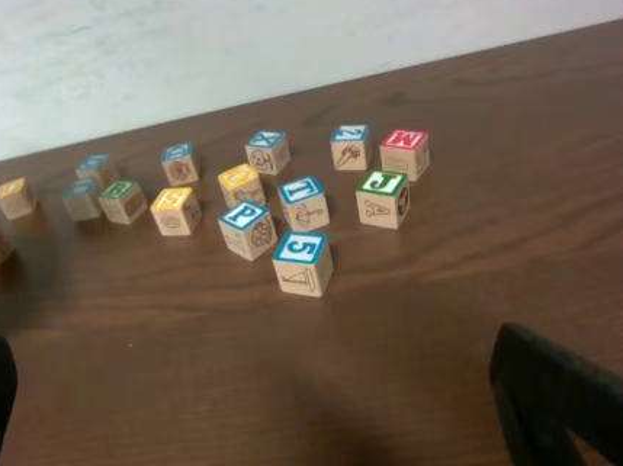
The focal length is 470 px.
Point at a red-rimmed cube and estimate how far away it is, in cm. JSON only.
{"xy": [404, 147], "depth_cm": 37.6}
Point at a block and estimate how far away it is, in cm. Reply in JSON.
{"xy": [301, 256], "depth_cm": 30.3}
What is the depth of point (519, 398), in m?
0.09
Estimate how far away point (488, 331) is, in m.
0.26
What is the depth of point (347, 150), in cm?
41.7
